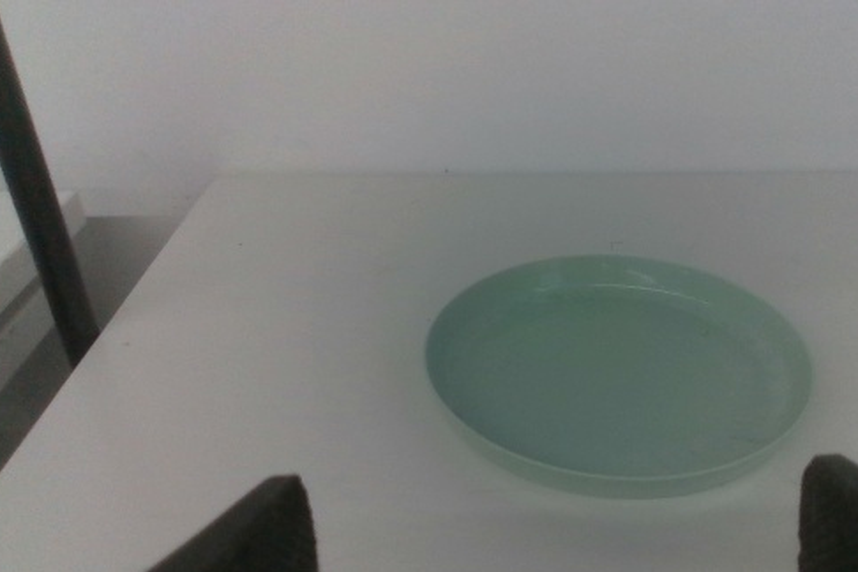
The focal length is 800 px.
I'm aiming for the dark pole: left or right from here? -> Left.
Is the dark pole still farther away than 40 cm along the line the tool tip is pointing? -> Nope.
